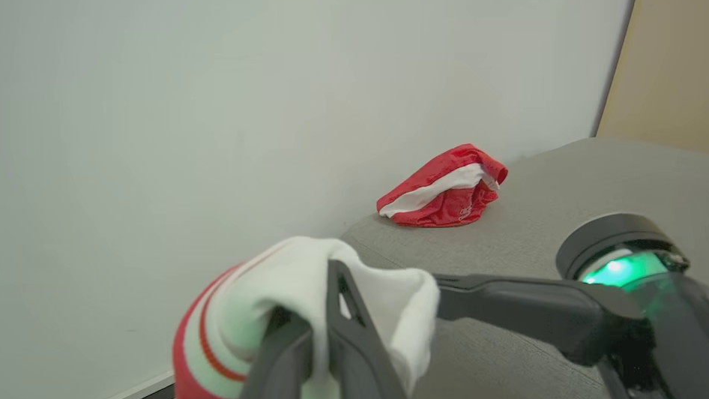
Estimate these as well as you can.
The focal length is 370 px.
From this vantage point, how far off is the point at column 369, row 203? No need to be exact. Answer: 88 cm.
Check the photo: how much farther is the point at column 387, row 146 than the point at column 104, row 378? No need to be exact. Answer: 30 cm.
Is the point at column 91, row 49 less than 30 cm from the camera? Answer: Nope.
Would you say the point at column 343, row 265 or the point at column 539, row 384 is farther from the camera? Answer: The point at column 539, row 384.
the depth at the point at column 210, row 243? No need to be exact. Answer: 63 cm.
